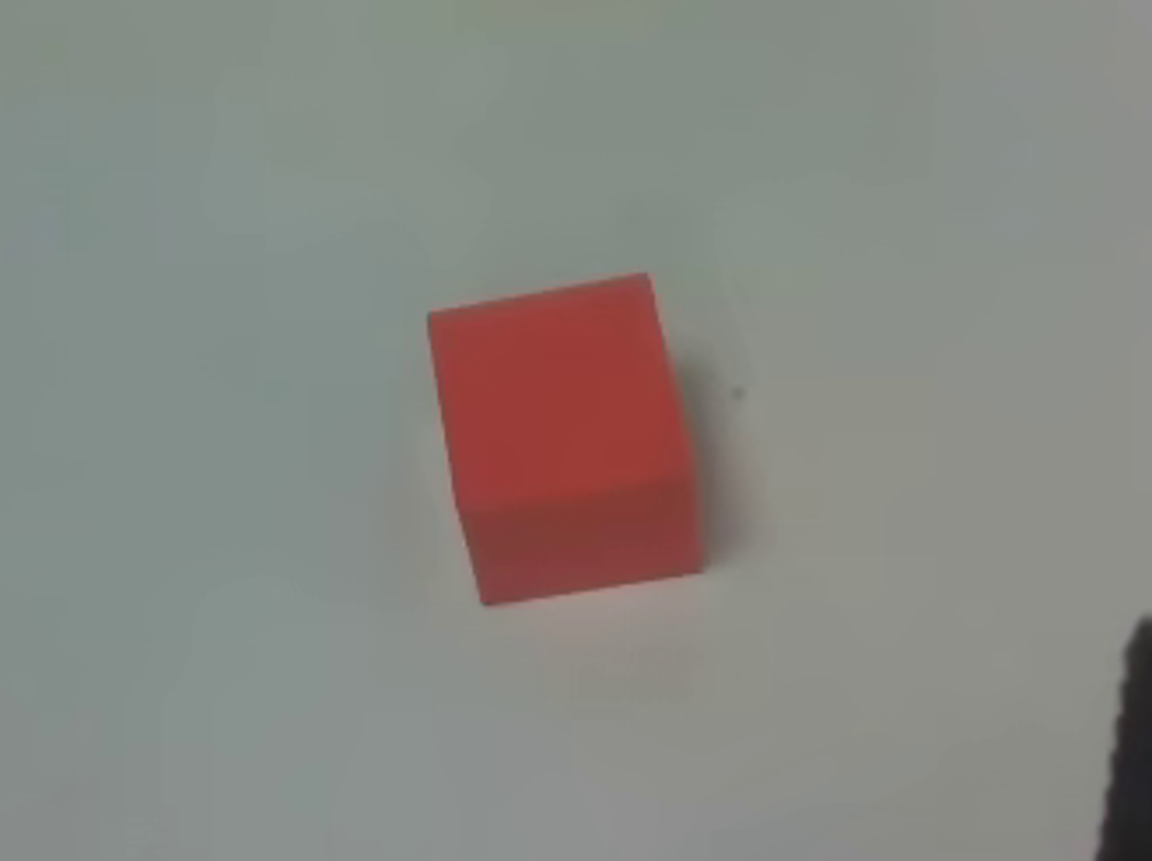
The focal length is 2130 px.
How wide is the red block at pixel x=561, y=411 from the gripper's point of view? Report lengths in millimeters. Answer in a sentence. A grasp on the red block at pixel x=561, y=411 requires a jaw opening of about 40 mm.
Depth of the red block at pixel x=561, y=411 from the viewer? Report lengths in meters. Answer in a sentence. From the viewpoint of this photo, the red block at pixel x=561, y=411 is 0.368 m away.
